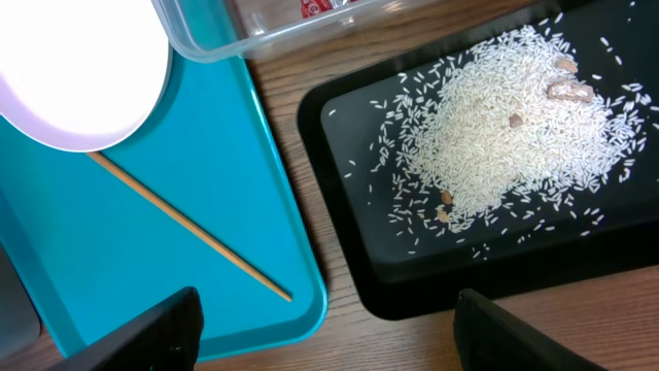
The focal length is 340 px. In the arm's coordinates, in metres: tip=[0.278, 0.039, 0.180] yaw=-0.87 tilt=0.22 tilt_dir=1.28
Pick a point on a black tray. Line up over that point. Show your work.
Black tray: pixel (410, 283)
Spot straight below the gripper: (355, 172)
Gap right in the picture ~ 0.049 m
Gap up in the picture ~ -0.097 m
Picture right, in the arm's axes = (cos(yaw), sin(yaw)) = (cos(-0.87), sin(-0.87)) = (0.645, -0.764)
Picture up, in the arm's axes = (-sin(yaw), cos(yaw)) = (0.764, 0.645)
Move = gap right * picture right + gap up * picture up = 0.049 * (0.645, -0.764) + (-0.097) * (0.764, 0.645) = (-0.043, -0.100) m
Target = tip + move = (0.278, 0.039) + (-0.043, -0.100) = (0.235, -0.061) m
Distance to move = sqrt((-0.043)**2 + (-0.100)**2) = 0.109 m
Lined up to begin with (within 0.02 m)? 0.109 >= 0.02, so no
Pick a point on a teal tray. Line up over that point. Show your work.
Teal tray: pixel (104, 256)
Spot straight below the gripper: (355, 172)
Gap right in the picture ~ -0.248 m
Gap up in the picture ~ -0.094 m
Picture right, in the arm's axes = (cos(yaw), sin(yaw)) = (cos(-0.87), sin(-0.87)) = (0.645, -0.764)
Picture up, in the arm's axes = (-sin(yaw), cos(yaw)) = (0.764, 0.645)
Move = gap right * picture right + gap up * picture up = -0.248 * (0.645, -0.764) + (-0.094) * (0.764, 0.645) = (-0.232, 0.129) m
Target = tip + move = (0.278, 0.039) + (-0.232, 0.129) = (0.046, 0.168) m
Distance to move = sqrt((-0.232)**2 + 0.129**2) = 0.265 m
Lined up to begin with (within 0.02 m)? 0.265 >= 0.02, so no
